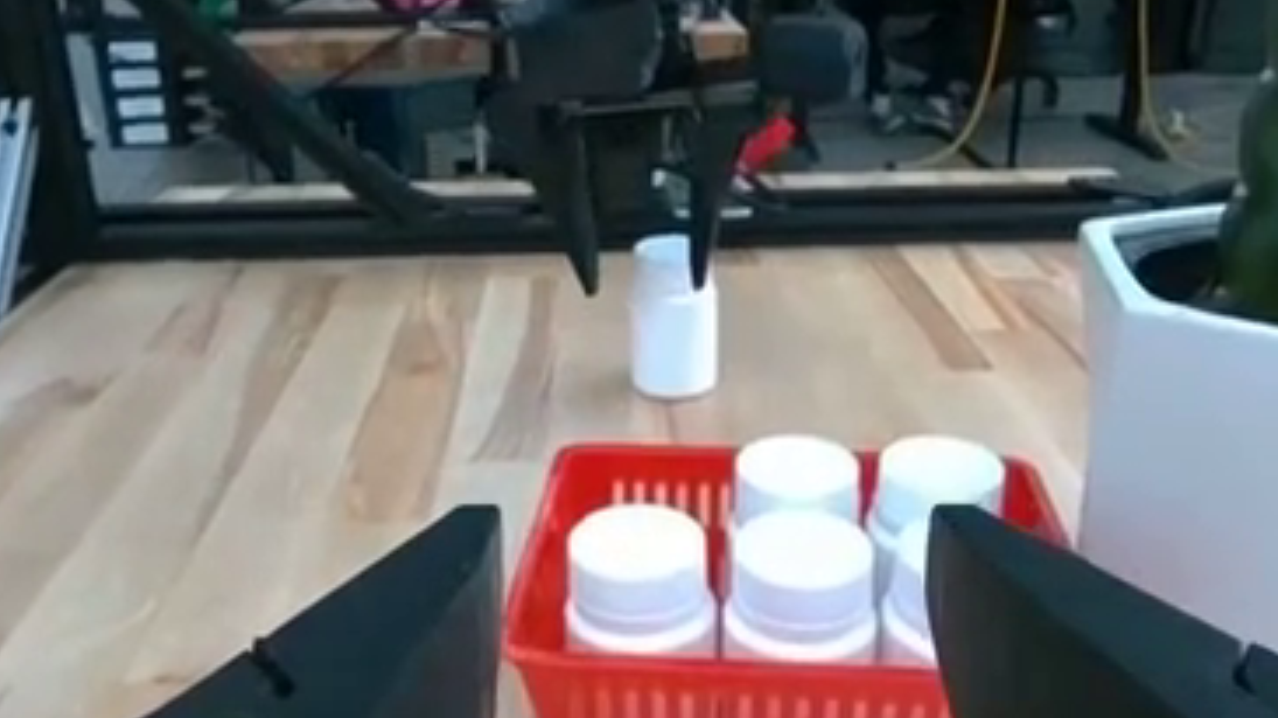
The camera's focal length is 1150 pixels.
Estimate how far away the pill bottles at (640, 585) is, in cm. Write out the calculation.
Actual size: about 3.7 cm
Edges: (640, 506), (640, 653)
Size in the image = 653 - 506 = 147 px
Distance from the camera = focal length * actual size / size in the image = 1150 * 3.7 / 147 = 28.9 cm
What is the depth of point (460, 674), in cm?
8.7
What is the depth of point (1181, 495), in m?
0.28
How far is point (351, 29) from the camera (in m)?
1.78
